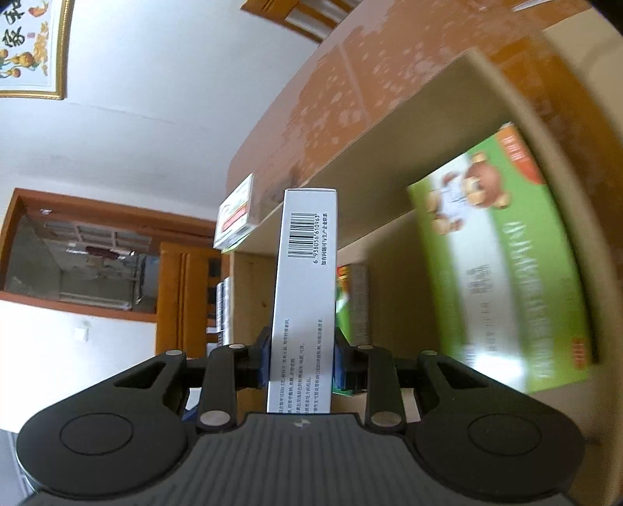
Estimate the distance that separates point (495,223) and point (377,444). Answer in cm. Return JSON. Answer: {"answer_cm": 13.5}
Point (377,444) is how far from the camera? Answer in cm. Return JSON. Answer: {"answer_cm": 4.6}
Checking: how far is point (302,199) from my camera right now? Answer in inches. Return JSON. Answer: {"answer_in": 5.4}
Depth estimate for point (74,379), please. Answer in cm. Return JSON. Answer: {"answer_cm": 126.0}
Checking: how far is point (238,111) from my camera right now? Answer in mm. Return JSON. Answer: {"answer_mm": 1192}
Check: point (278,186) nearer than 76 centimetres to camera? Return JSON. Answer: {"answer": true}
